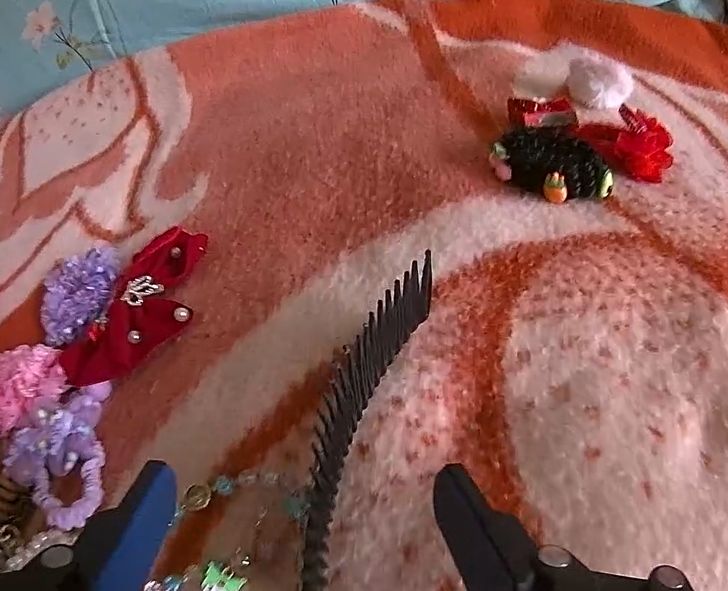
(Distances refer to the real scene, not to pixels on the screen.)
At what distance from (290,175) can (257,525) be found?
233mm

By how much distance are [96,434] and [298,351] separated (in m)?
0.119

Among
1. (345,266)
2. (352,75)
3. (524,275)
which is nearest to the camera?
(524,275)

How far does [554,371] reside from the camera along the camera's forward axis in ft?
0.545

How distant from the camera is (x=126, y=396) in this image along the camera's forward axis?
0.679 feet

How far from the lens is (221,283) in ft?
0.801

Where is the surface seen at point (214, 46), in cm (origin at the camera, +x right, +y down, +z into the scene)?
(-14.6, -27.1, 40.0)

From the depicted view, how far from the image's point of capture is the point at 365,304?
206 millimetres

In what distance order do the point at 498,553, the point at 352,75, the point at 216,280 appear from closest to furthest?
the point at 498,553, the point at 216,280, the point at 352,75

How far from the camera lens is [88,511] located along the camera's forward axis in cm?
14.8

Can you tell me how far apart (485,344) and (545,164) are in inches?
4.40

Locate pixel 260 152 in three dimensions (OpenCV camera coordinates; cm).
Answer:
(-7.7, -11.3, 32.9)

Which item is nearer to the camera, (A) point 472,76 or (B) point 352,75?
(A) point 472,76

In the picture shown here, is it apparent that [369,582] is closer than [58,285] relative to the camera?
Yes

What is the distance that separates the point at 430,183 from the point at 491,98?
11.6 centimetres

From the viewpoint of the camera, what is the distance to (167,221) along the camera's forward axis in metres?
0.326

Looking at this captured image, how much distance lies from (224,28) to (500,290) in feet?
1.364

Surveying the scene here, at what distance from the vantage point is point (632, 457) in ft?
0.430

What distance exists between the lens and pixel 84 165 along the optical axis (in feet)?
1.297

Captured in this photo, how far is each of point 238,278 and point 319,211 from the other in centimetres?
6.5

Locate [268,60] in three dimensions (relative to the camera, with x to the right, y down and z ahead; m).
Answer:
(-0.089, -0.247, 0.408)

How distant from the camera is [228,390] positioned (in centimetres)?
19.2

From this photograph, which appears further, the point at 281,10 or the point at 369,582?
the point at 281,10
